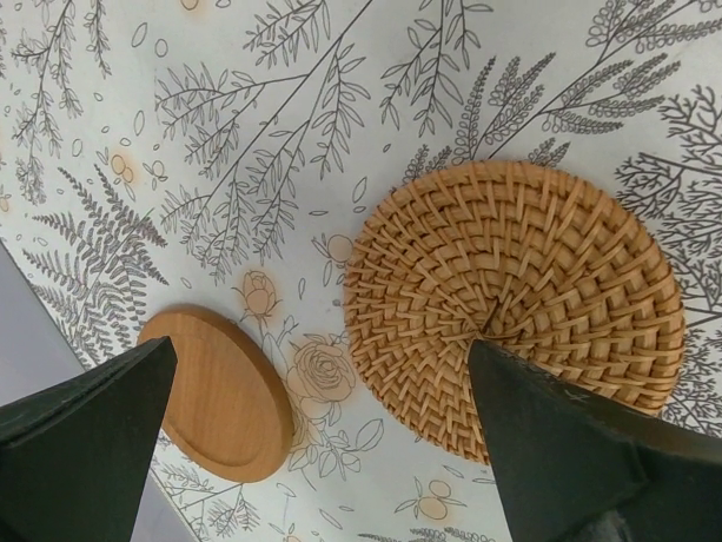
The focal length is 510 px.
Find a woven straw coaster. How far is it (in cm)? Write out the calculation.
Position in the image: (507, 258)
Opposite edges: (351, 349), (663, 258)
Size in pixels = √((663 - 351)² + (349 - 258)²) = 325 px
Physical size ≈ 9.5 cm
Distance = focal length · physical size / size in pixels = 510 · 9.5 / 325 = 14.9 cm
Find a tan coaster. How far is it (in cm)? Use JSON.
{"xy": [230, 421], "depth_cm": 22.8}
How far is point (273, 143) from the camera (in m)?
0.17
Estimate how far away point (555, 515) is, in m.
0.09
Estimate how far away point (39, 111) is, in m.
0.23
